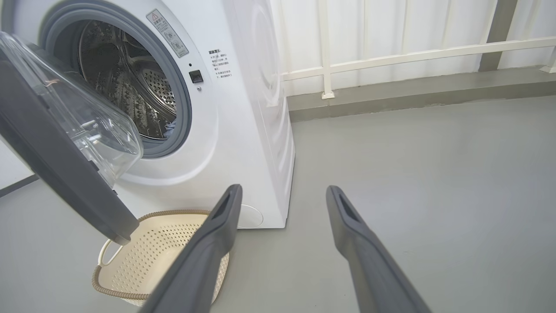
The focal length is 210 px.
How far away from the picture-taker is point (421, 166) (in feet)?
2.47

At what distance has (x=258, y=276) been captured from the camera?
21.84 inches

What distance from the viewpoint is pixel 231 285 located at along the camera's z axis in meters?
0.55

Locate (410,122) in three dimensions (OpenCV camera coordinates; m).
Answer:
(0.627, -0.243, 0.999)

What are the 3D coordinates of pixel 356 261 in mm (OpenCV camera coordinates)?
(27, 30, 73)

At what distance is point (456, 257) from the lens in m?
0.49

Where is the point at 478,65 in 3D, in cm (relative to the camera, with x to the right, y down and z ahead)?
(110.9, -60.0, 112.3)

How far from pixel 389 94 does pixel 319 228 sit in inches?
34.69

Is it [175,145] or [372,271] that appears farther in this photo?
[175,145]

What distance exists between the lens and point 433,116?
99.9 cm

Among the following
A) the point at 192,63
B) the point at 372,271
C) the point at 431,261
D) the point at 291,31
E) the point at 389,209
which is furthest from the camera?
the point at 291,31

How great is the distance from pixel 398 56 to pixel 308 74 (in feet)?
1.55

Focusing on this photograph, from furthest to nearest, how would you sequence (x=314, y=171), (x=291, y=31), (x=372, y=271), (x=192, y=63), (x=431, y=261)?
(x=291, y=31) → (x=314, y=171) → (x=431, y=261) → (x=192, y=63) → (x=372, y=271)

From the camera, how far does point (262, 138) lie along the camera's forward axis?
18.02 inches

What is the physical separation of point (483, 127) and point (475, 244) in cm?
62.9

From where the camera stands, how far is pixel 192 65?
389 millimetres

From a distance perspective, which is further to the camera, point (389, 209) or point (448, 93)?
point (448, 93)

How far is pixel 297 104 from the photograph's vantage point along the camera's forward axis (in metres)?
1.26

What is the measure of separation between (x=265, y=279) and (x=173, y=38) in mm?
556

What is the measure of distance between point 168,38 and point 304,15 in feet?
3.21

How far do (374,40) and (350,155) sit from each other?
0.68 m

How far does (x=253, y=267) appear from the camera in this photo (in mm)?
575
